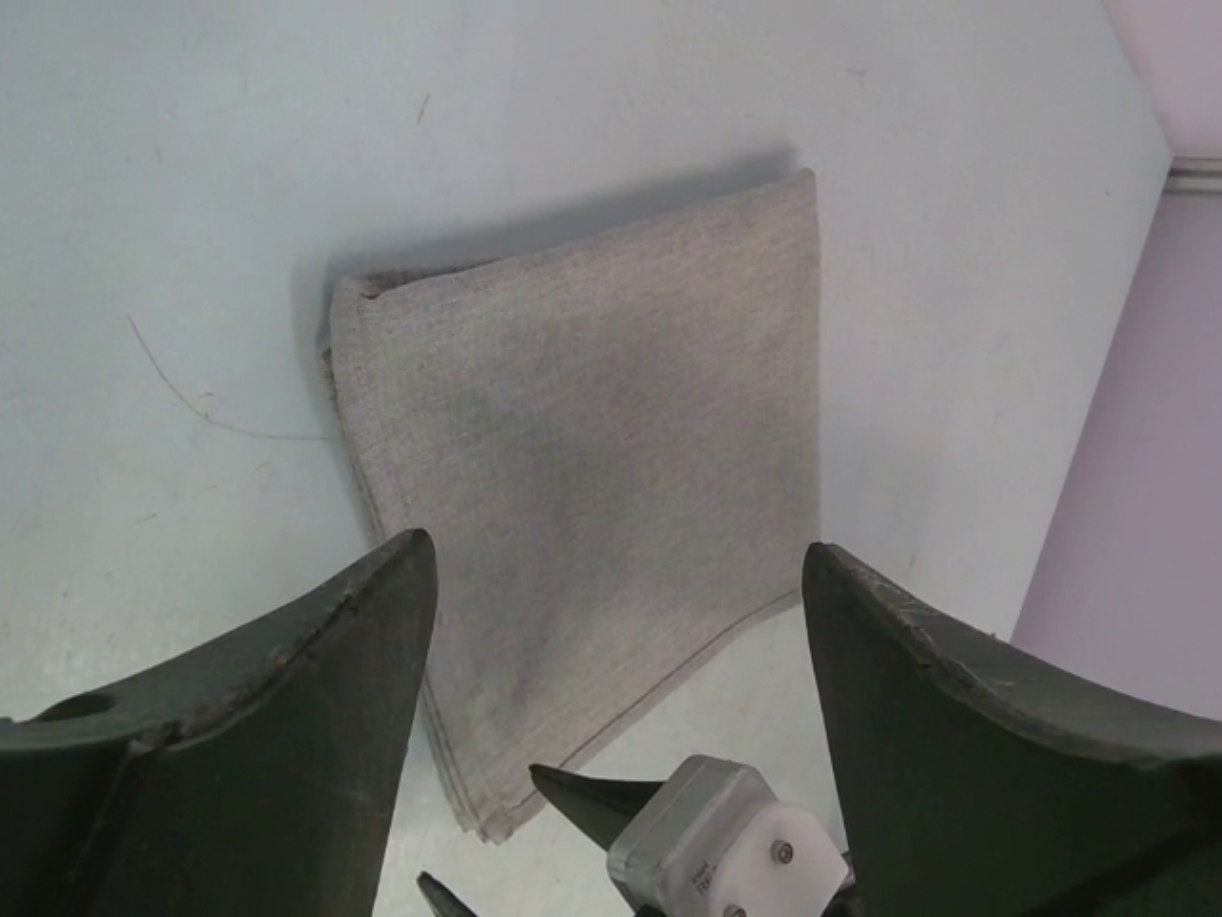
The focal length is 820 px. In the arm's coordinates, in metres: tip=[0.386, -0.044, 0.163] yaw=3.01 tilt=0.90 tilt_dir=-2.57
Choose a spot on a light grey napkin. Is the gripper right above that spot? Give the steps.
Light grey napkin: at (579, 381)
Spot straight below the gripper: (277, 401)
Gap right in the picture ≈ 0.121 m
Gap up in the picture ≈ -0.016 m (as if seen from straight overhead; perspective puts the point's pixel above the landing spot)
Picture right, in the arm's axes = (cos(yaw), sin(yaw)) = (cos(3.01), sin(3.01)) = (-0.991, 0.131)
Picture up, in the arm's axes = (-sin(yaw), cos(yaw)) = (-0.131, -0.991)
Move = gap right · picture right + gap up · picture up = 0.121 · (-0.991, 0.131) + (-0.016) · (-0.131, -0.991) = (-0.118, 0.032) m
Target = tip + move = (0.386, -0.044) + (-0.118, 0.032) = (0.268, -0.012) m
Length of the move = √((-0.118)² + 0.032²) = 0.122 m
Lined up (within 0.02 m)? 0.122 ≥ 0.02, so no
